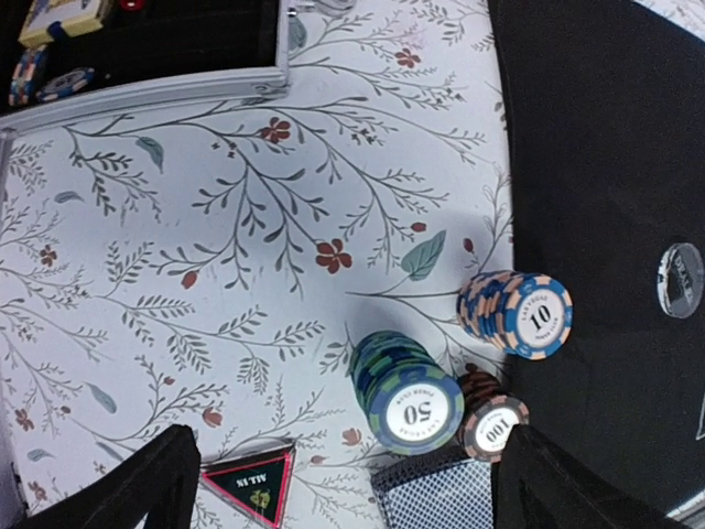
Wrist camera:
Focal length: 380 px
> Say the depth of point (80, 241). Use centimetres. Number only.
18.6
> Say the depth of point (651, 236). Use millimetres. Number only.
216
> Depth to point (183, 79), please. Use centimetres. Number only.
16.1
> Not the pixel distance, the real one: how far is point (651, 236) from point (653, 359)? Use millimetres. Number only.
96
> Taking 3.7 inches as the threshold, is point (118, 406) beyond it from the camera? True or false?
true
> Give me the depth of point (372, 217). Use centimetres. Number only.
20.1
